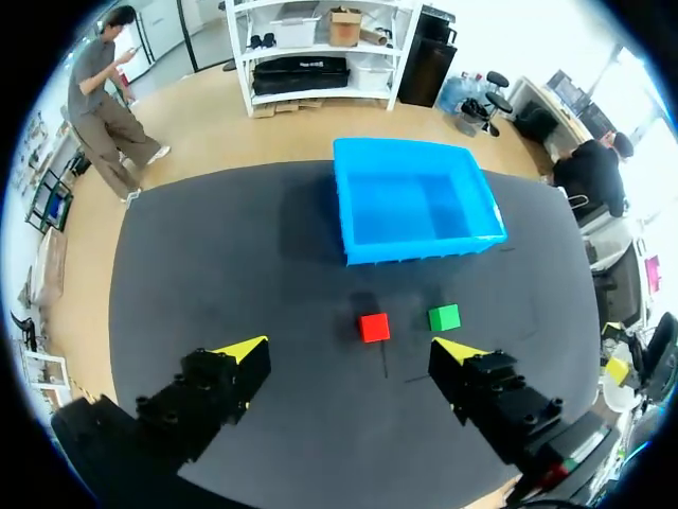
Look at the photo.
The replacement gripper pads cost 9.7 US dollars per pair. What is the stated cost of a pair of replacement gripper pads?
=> The stated cost is 9.7 US dollars per pair.
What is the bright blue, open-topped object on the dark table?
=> It is a plastic storage bin.
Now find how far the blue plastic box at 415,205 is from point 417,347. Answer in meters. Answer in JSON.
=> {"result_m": 0.211}
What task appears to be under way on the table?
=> The grippers appear to be about to pick up small coloured cubes, probably to place them in the container.
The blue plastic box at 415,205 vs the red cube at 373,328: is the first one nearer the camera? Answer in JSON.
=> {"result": false}
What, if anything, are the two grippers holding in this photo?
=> Nothing at all
